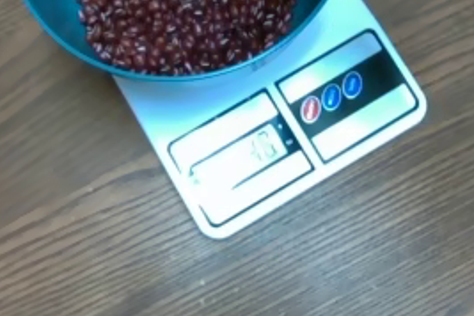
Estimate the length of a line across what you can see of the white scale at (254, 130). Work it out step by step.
Physical size ≈ 15.2 cm
Opposite edges: (162, 163), (384, 34)
Size in pixels = √((384 - 162)² + (163 - 34)²) = 257 px
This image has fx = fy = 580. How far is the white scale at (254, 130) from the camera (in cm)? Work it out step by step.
Depth = focal length · physical size / size in pixels = 580 · 15.2 / 257 = 34.3 cm
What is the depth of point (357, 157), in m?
0.334
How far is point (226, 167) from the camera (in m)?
0.332
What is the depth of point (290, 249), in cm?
33.6
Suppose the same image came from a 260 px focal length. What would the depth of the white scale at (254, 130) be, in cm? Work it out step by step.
Depth = focal length · physical size / size in pixels = 260 · 15.2 / 257 = 15.4 cm
